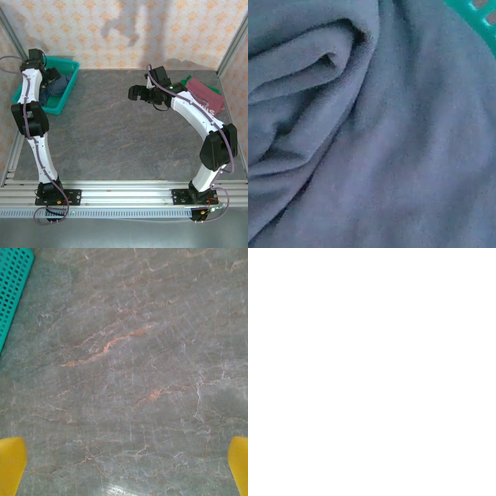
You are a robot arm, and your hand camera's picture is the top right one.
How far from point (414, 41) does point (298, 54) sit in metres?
0.063

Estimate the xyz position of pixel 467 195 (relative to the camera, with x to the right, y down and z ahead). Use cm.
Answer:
(3.3, 2.5, 15.9)

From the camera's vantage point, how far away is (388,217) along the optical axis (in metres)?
0.152

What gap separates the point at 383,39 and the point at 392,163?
2.04 inches

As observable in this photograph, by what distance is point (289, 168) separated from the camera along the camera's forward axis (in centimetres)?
15.1

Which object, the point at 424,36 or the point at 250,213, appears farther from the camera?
the point at 424,36

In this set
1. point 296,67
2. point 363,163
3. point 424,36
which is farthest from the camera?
point 424,36

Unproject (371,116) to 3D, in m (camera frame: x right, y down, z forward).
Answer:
(-0.001, -0.002, 0.162)

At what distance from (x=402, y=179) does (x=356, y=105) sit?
3.2 centimetres

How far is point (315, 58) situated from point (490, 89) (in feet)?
0.248

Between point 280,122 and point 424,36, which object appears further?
point 424,36

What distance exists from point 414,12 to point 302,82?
7.2 cm

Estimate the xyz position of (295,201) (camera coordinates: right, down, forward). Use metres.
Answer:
(-0.027, 0.027, 0.150)

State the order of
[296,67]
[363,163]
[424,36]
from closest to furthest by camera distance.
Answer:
[296,67] < [363,163] < [424,36]

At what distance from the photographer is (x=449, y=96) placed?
0.171 metres

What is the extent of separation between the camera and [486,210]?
0.514 feet

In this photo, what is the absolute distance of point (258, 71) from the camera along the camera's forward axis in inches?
5.33

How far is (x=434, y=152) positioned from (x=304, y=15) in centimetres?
6.6

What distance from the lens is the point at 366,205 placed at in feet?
0.500

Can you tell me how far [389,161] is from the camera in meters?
0.159

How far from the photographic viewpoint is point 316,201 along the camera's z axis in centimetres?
15.0

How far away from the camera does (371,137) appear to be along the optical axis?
6.31 inches
